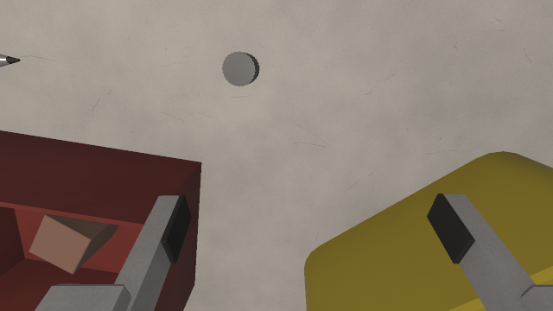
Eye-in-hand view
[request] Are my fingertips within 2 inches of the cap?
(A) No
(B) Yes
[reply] A
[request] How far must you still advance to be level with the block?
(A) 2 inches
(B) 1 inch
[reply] B
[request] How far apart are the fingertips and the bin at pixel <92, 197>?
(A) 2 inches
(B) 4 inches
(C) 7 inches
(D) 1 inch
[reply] B
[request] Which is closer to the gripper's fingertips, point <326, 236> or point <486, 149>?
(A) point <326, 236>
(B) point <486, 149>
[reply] A
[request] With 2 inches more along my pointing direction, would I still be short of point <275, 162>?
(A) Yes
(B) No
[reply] A
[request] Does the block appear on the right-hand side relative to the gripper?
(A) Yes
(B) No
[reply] B
